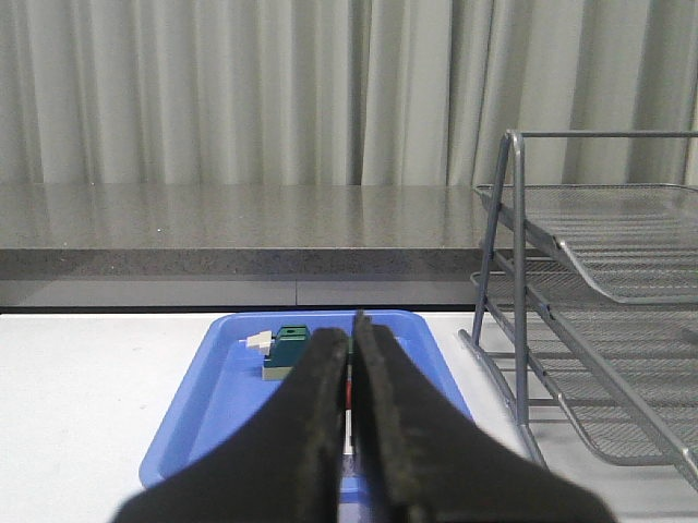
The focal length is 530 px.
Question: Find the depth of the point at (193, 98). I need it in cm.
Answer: 124 cm

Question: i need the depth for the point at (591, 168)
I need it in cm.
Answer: 133 cm

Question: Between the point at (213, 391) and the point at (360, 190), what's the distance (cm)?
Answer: 74 cm

